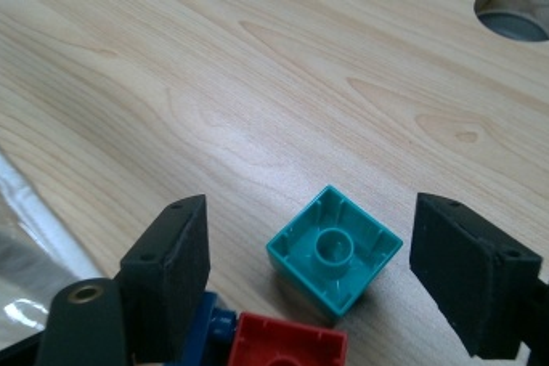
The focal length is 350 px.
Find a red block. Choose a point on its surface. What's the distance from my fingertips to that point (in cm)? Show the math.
Where the fingertips would meet: at (307, 213), depth ≈ 11.2 cm
Red block: at (286, 360), depth ≈ 9.8 cm
Ahead = object depth − fingertip depth = 9.8 − 11.2 = -1.4 cm
Right of the fingertips ≈ -0.7 cm
Down from the fingertips ≈ 4.1 cm
Distance = √(ahead² + right² + down²) = √((-1.4)² + (-0.7)² + 4.1²) = 4.4 cm
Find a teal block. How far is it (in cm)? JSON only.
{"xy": [334, 259], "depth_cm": 11.5}
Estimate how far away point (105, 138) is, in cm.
16.6
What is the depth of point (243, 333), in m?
0.10
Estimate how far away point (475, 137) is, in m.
0.15
